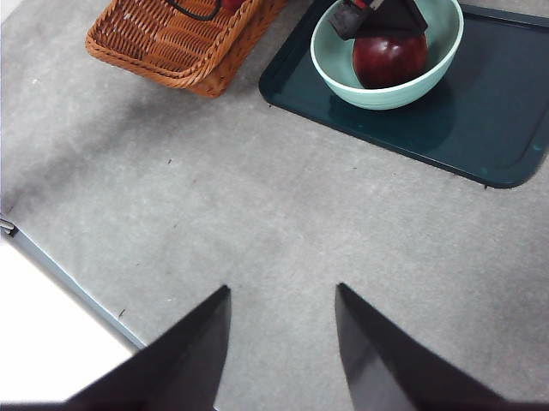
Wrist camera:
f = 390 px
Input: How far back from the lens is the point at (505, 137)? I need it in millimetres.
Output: 310 mm
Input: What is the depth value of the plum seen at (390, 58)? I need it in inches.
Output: 12.4 in
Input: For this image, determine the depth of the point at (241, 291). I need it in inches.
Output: 13.1 in
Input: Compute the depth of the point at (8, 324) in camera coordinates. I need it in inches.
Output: 15.6 in
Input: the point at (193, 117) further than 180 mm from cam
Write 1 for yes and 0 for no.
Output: 1
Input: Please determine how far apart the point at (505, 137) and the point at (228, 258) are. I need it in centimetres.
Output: 25.1 cm
